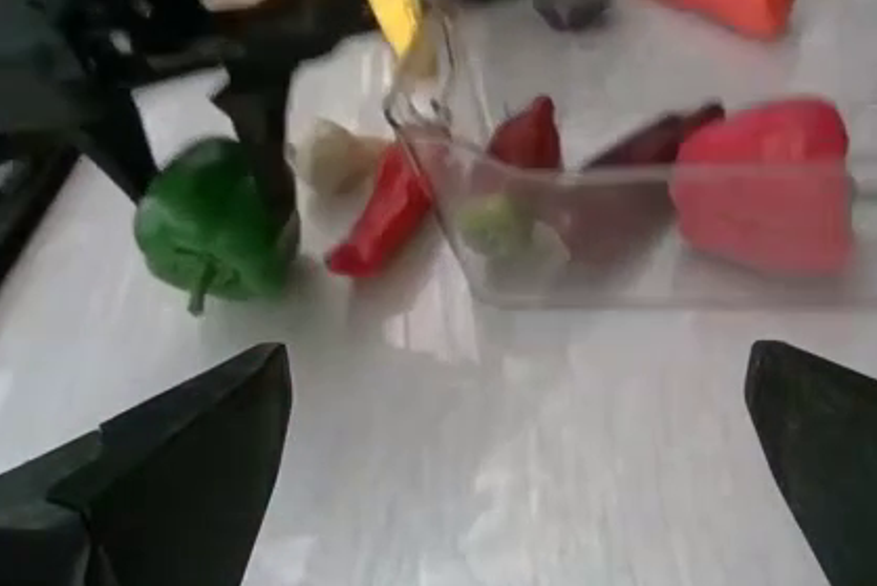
Would a 40 mm slot accommodate the green pepper widthwise? Return JSON.

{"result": false}

Estimate depth: the green pepper. Use mm. Return JSON.

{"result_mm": 312}

